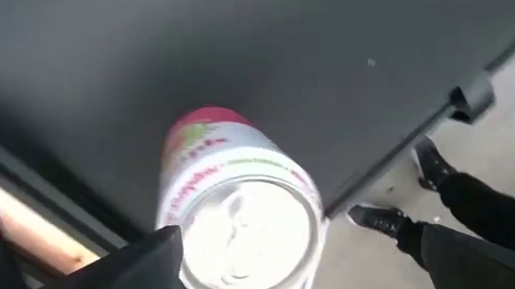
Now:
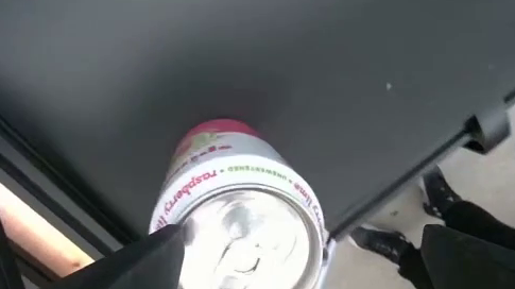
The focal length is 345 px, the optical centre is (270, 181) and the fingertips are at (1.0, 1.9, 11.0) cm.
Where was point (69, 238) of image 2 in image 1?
[69, 235]
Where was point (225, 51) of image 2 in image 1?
[207, 38]
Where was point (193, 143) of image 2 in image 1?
[187, 136]
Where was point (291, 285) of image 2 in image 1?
[293, 267]
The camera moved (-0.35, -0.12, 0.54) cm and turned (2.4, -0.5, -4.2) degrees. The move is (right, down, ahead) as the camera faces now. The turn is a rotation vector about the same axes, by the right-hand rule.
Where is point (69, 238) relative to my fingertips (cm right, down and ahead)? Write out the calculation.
Match in image 1: (69, 235)
Lens distortion: small
Corrected for the turn = (69, 235) rotated by (-2.4, 0.5, 4.2) degrees = (68, 235)
Parallax in y = 235 − 238 = -3 px, too small to triangulate
Estimated depth ≈ 21.7 cm
Right of the camera ≈ -12.8 cm
Down from the camera ≈ 3.6 cm
From the fingertips = (right, down, depth) − fingertips = (-12.8, 3.6, 21.7) − (1.0, 1.9, 11.0) = (-13.8, 1.7, 10.7) cm
Between the fingers? no
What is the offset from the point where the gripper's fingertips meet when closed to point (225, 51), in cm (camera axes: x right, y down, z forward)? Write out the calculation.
Match in image 1: (207, 38)
Lens distortion: small
Corrected for the turn = (207, 38) rotated by (-2.4, 0.5, 4.2) degrees = (221, 51)
Parallax in x = 221 − 225 = -4 px, too small to triangulate
Estimated depth ≈ 21.4 cm
Right of the camera = (x − centre x) × depth ÷ focal length = (225 − 270) × 21.4 ÷ 345 = -2.8 cm
Down from the camera = (y − centre y) × depth ÷ focal length = (51 − 181) × 21.4 ÷ 345 = -8.1 cm
From the fingertips = (right, down, depth) − fingertips = (-2.8, -8.1, 21.4) − (1.0, 1.9, 11.0) = (-3.8, -10.0, 10.4) cm
Between the fingers? no
